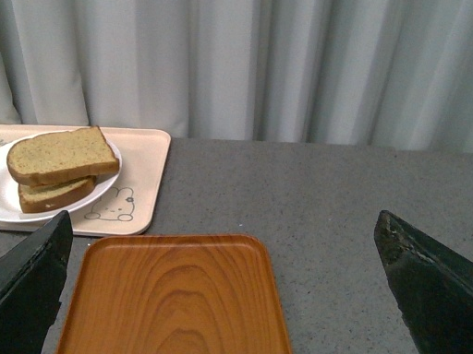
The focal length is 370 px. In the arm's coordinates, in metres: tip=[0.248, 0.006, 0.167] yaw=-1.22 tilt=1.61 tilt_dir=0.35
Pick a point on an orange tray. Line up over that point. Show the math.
Orange tray: at (153, 294)
Spot straight below the gripper: below the picture
Error right in the picture ≈ -0.052 m
Error up in the picture ≈ 0.196 m
Picture right, in the arm's axes = (cos(yaw), sin(yaw)) = (cos(-1.22), sin(-1.22)) = (0.344, -0.939)
Picture up, in the arm's axes = (-sin(yaw), cos(yaw)) = (0.939, 0.344)
Move = error right × picture right + error up × picture up = -0.052 × (0.344, -0.939) + 0.196 × (0.939, 0.344) = (0.166, 0.116) m
Target = tip + move = (0.248, 0.006) + (0.166, 0.116) = (0.414, 0.122) m
Distance to move = √(0.166² + 0.116²) = 0.203 m
Lined up already (within 0.02 m)? 0.203 ≥ 0.02, so no
